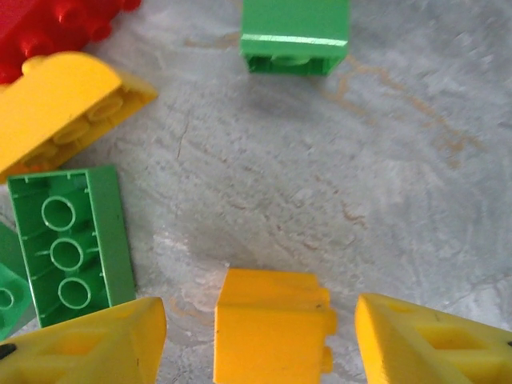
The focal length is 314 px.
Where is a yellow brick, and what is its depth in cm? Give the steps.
Pixel: (271, 330)
Opposite edges: (214, 325), (335, 329)
Size in pixels = sqrt((335 - 214)**2 + (329 - 325)**2) = 121 px
Actual size ~ 4.3 cm
Depth = focal length * actual size / size in pixels = 314 * 4.3 / 121 = 11.2 cm
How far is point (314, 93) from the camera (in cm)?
12.2
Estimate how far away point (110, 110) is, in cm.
11.3
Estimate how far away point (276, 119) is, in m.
0.125
